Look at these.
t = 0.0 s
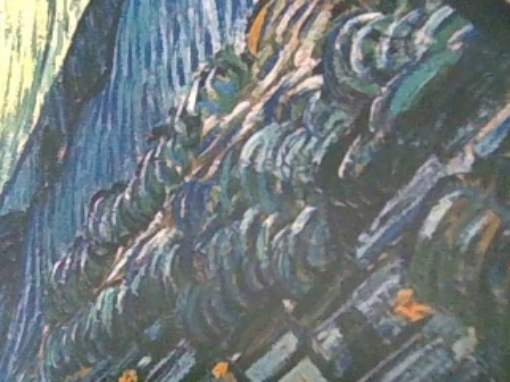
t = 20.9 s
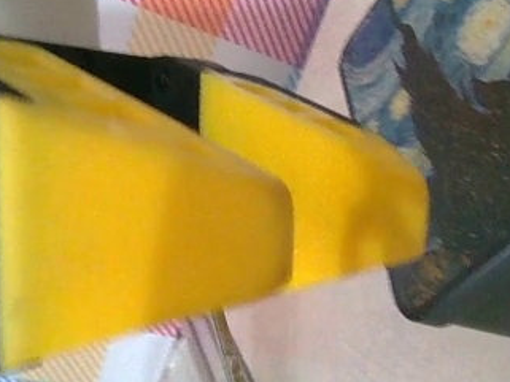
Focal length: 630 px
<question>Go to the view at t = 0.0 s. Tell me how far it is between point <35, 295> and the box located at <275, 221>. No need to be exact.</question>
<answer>2 inches</answer>
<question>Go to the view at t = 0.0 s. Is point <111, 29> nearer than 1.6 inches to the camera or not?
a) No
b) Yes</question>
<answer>a</answer>
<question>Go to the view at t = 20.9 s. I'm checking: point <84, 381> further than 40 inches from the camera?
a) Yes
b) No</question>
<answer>b</answer>
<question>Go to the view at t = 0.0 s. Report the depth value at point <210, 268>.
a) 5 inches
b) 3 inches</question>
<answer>b</answer>
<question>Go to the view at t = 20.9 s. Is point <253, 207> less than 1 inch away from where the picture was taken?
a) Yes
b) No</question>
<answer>b</answer>
